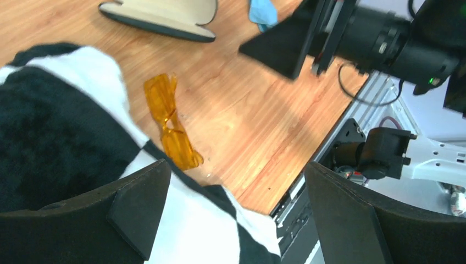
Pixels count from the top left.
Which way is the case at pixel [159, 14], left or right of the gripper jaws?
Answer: left
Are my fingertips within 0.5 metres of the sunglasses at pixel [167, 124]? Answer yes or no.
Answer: yes
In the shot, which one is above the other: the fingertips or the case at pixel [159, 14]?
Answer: the case at pixel [159, 14]
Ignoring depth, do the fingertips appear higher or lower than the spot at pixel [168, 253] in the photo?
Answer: higher
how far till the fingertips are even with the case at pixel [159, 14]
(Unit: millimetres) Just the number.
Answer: 299
